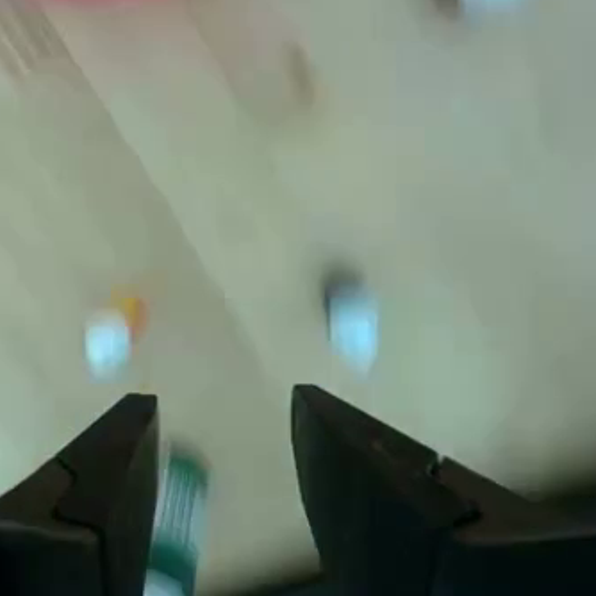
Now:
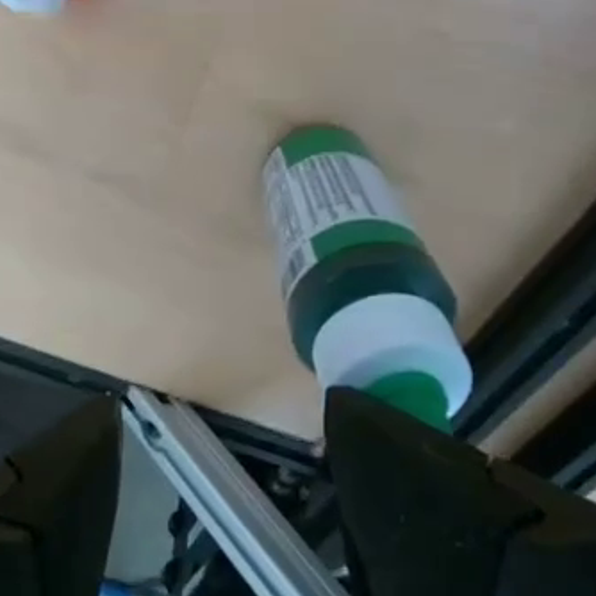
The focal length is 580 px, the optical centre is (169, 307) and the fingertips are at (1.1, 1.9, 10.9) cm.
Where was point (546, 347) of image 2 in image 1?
out of view
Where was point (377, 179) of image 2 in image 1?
[199, 509]
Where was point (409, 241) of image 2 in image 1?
[192, 564]
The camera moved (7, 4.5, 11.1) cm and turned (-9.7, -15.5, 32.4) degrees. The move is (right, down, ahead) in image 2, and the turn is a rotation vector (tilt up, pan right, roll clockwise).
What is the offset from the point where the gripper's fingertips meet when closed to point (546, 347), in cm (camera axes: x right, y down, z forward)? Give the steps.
In image 1: out of view, so can't triangulate
Estimated depth ≈ 21.9 cm
Right of the camera ≈ 14.4 cm
Down from the camera ≈ 1.5 cm
From the fingertips = (right, down, depth) - fingertips = (14.4, 1.5, 21.9) - (1.1, 1.9, 10.9) = (13.3, -0.4, 11.0) cm
Between the fingers? no
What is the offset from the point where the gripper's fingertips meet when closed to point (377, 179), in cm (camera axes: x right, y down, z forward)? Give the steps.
In image 1: (199, 509)
Lens distortion: small
Without the rotation = (199, 509) rotated by (9.7, 15.5, -32.4) degrees = (433, 326)
Parallax in y = 326 - 179 = 147 px
Pixels from centre = 326 - 307 = 19 px
Depth = (focal length * move down - pixels from centre * move ahead) / parallax = (580 * 4.5 - 19 * 11.1) / 147 = (2610 - 210.9) / 147 = 2399.1 / 147 = 16.3 cm
Right of the camera = (x - centre x) * depth / focal length = (377 - 169) * 16.3 / 580 = 5.8 cm
Down from the camera = (y - centre y) * depth / focal length = (179 - 307) * 16.3 / 580 = -3.6 cm
From the fingertips = (right, down, depth) - fingertips = (5.8, -3.6, 16.3) - (1.1, 1.9, 10.9) = (4.7, -5.5, 5.4) cm
Between the fingers? no
